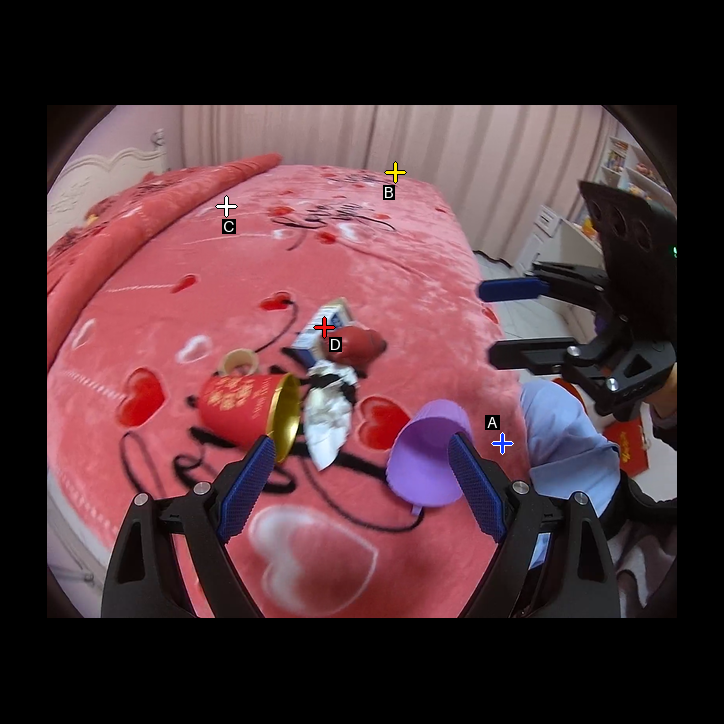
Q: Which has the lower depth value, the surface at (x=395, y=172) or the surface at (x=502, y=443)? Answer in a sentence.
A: Looking at the surface at (x=395, y=172) and the surface at (x=502, y=443), what sits nearer the lens is the surface at (x=502, y=443).
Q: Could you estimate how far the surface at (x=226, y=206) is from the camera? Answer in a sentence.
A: The surface at (x=226, y=206) has a depth from the camera of 22.6 in.
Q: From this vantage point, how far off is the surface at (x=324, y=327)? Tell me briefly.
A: The surface at (x=324, y=327) sits 9.5 in from the camera.
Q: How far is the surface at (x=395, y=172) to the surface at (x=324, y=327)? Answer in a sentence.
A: The distance from the surface at (x=395, y=172) to the surface at (x=324, y=327) is 65.5 in.
